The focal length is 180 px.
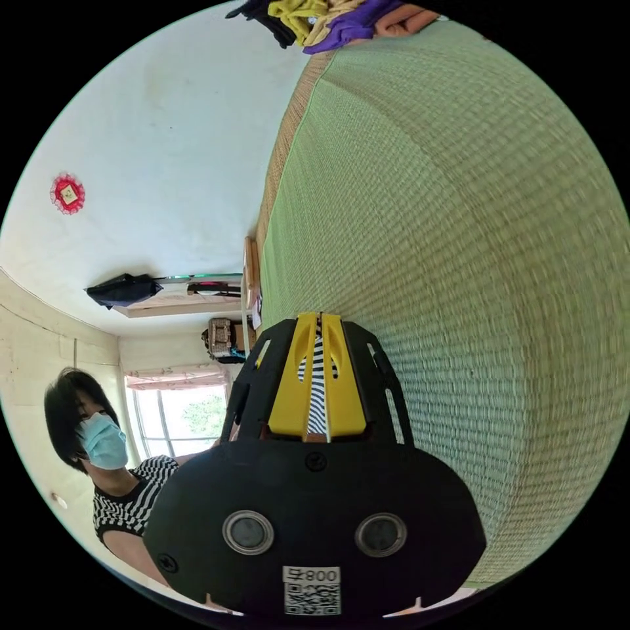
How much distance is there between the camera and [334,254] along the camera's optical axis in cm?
25.3

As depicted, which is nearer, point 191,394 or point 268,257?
point 268,257

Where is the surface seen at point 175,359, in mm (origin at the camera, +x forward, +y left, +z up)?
(3022, 2883, -783)

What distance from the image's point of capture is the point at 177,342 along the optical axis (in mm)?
3088

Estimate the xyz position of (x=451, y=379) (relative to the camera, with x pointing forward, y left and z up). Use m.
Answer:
(0.104, -0.092, -0.041)

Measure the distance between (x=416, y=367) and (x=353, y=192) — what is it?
0.207 metres

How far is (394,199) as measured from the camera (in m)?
0.138

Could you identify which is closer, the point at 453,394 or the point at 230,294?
the point at 453,394

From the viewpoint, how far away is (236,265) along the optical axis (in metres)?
1.501

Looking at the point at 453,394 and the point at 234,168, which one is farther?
the point at 234,168

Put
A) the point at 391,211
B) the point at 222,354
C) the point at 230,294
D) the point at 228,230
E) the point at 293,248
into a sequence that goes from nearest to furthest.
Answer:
the point at 391,211 → the point at 293,248 → the point at 228,230 → the point at 230,294 → the point at 222,354

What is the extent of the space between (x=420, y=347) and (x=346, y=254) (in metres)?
0.148

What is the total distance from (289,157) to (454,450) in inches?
27.12

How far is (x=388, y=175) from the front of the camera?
0.447 ft

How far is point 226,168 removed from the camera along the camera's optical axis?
2.113ft

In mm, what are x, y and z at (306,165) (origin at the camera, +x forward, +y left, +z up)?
(318, 25, 339)

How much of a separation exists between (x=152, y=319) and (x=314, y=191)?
3344mm

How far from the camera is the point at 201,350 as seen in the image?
10.602 ft

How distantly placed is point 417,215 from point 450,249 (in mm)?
42

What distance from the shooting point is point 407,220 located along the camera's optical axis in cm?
13.0

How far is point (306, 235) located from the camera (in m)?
0.345

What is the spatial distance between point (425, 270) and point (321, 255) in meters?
0.196

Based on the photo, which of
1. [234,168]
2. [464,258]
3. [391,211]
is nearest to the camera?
[464,258]
